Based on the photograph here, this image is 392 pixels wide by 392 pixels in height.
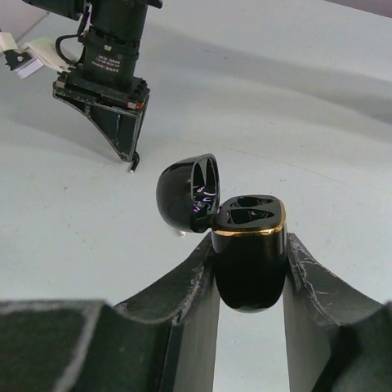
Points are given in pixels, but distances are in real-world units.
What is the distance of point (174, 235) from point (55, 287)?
14.7cm

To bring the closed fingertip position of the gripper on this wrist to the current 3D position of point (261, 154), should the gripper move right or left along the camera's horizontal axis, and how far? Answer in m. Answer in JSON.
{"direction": "right", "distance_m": 0.071}

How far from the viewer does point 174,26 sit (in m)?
0.67

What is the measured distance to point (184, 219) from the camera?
0.10 meters

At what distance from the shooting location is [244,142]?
0.52m

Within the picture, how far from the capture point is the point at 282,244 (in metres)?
0.10

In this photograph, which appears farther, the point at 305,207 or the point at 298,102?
the point at 298,102

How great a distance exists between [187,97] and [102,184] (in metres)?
0.20

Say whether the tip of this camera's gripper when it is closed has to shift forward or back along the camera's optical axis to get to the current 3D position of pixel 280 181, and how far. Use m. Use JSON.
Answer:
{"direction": "forward", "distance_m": 0.337}

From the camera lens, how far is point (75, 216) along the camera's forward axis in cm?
48.5

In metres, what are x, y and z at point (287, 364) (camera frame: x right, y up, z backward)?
(0.011, -0.020, -0.041)

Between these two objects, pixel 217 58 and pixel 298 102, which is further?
pixel 217 58

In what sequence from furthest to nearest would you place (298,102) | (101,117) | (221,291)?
(298,102) > (101,117) > (221,291)

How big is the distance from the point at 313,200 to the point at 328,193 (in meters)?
0.03

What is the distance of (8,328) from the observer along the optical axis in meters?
0.04

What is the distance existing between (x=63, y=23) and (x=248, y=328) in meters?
0.74

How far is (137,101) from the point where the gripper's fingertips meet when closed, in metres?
0.34

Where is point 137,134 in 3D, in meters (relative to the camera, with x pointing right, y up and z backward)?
(-0.074, 0.081, -0.481)

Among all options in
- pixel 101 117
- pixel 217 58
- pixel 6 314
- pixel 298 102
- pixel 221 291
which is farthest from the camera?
pixel 217 58

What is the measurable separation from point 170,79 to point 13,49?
0.23m

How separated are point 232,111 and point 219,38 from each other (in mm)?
180

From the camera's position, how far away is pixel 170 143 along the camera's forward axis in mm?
534

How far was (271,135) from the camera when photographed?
52.6cm

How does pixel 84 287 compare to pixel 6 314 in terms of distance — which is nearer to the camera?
pixel 6 314

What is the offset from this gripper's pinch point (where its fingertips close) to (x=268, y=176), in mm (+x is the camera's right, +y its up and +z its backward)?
(78, 46, -342)

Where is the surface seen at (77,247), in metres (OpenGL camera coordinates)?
(-0.142, -0.063, -0.463)

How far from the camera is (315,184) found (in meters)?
0.48
